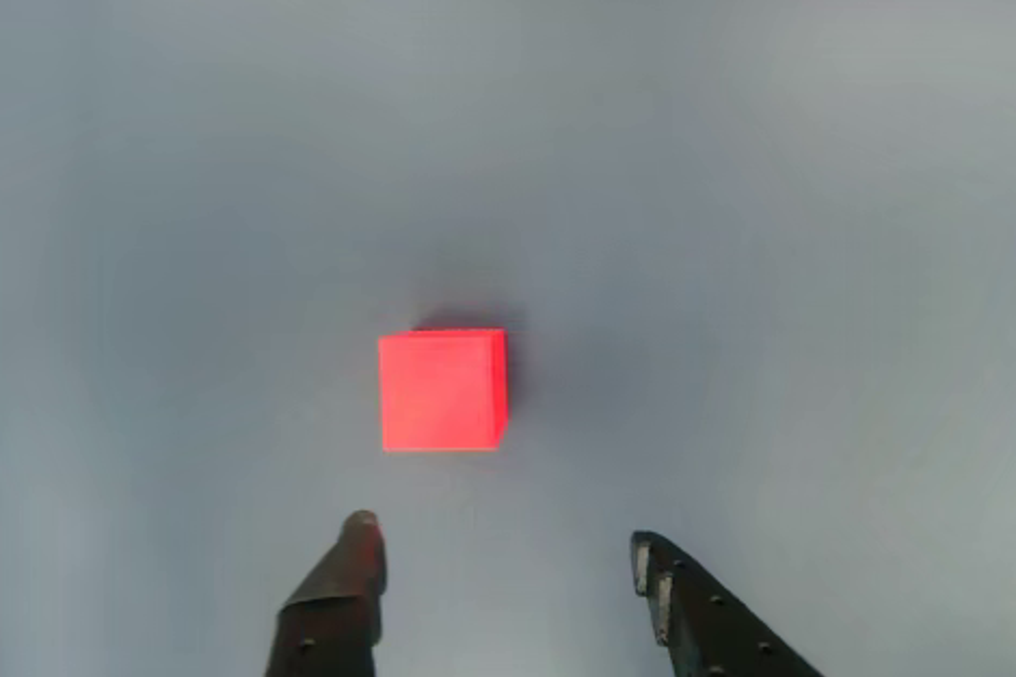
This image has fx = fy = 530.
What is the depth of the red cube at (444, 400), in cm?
15.8
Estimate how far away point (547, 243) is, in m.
0.179
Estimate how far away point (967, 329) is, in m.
0.170
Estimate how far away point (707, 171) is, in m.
0.174
